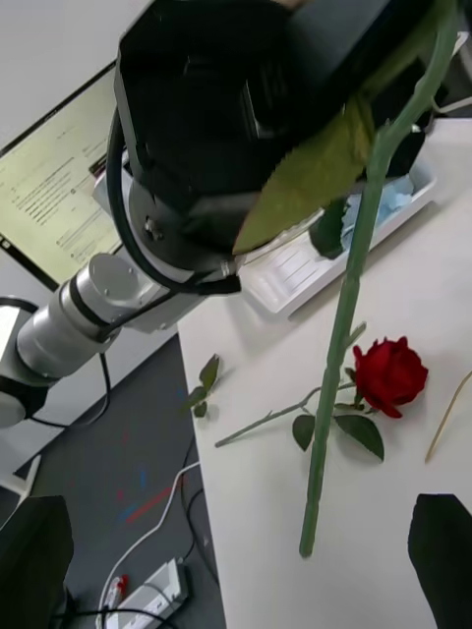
Distance from camera: which is greater, point <304, 194> or point <97, 532>?
point <97, 532>
Point <89, 168> is how far from the camera? (in millimetres)
1844
Guess how far point <256, 486> is from the lens. (in millimetres)
479
What is the depth value of point <267, 541>? (in millimetres)
419
Check: point <255, 181> nearer than 280 millimetres to camera?
yes
Estimate how far from the lens point <84, 73> is. (in millimetres)
1923
How far is point <267, 541> to point <97, 532>? (in millimetres)
1798
